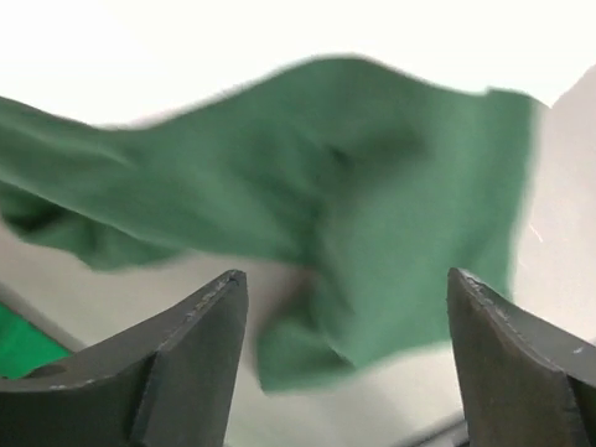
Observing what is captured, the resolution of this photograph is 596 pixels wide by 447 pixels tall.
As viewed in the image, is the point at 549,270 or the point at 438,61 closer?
the point at 438,61

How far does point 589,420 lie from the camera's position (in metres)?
0.058

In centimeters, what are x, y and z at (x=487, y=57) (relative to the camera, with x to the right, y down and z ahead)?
(8.5, -7.5, 20.9)

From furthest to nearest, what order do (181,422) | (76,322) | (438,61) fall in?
(76,322), (438,61), (181,422)

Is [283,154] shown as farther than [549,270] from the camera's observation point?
No

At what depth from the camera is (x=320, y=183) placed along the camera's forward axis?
230 mm

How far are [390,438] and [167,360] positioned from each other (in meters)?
0.316

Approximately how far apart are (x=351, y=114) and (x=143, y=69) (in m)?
0.096

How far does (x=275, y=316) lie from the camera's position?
0.971 feet

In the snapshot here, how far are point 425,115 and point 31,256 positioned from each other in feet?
0.733

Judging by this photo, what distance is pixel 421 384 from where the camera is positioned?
328mm

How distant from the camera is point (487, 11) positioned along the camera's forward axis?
19.6 cm

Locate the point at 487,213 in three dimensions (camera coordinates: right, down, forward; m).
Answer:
(0.099, -0.005, 0.244)

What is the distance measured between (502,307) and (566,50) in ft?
0.550

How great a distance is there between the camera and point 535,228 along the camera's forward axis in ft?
0.864

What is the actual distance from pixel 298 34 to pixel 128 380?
0.179 m

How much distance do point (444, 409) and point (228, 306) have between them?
27.0 centimetres

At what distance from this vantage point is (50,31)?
212 millimetres

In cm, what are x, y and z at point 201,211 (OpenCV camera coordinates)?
(-4.5, -0.6, 23.1)

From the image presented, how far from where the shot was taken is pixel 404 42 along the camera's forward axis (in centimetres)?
21.3

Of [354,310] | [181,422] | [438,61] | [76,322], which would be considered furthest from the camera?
[76,322]

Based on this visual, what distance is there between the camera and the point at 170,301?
11.52 inches

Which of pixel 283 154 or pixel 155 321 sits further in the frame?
pixel 283 154
